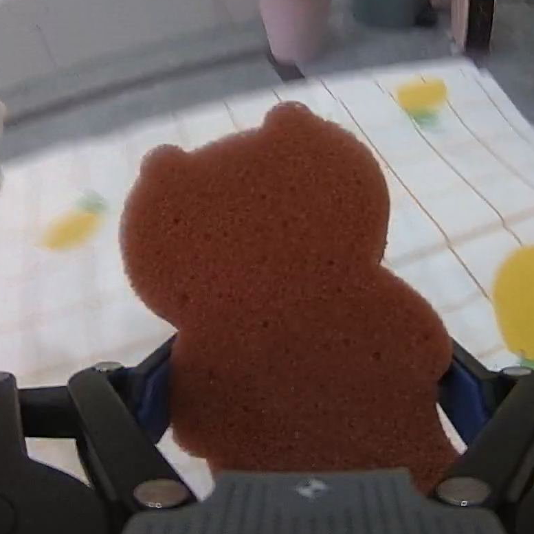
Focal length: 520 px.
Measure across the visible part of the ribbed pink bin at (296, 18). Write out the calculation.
Physical span ≈ 17.4 cm
Opposite edges: (264, 27), (329, 13)
Apparent span = sqrt((329 - 264)^2 + (27 - 13)^2) = 66 px
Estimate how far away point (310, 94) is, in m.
0.482
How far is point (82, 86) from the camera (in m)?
1.348
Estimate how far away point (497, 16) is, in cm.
157.9
